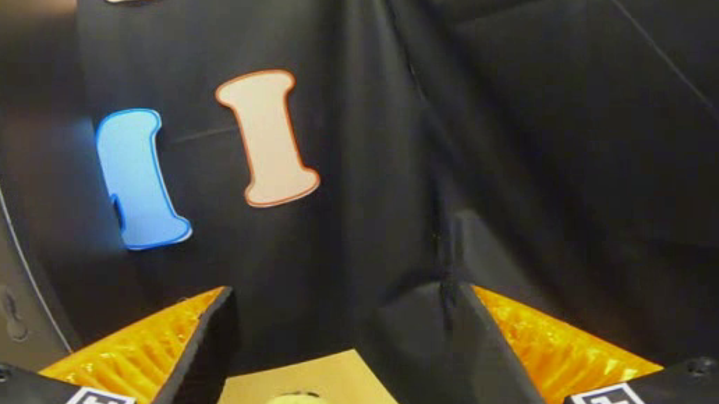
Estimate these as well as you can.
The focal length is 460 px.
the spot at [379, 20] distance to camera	86.5 cm
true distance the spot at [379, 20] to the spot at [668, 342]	87.3 cm
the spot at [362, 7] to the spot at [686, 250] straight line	81.2 cm
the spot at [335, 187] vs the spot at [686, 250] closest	the spot at [686, 250]
